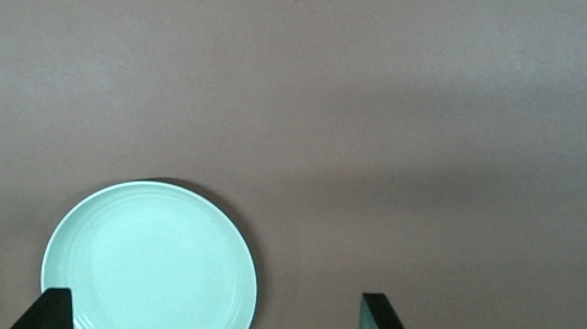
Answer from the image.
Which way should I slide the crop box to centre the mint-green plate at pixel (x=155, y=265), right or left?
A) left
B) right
A
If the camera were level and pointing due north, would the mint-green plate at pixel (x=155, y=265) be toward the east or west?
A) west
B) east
A
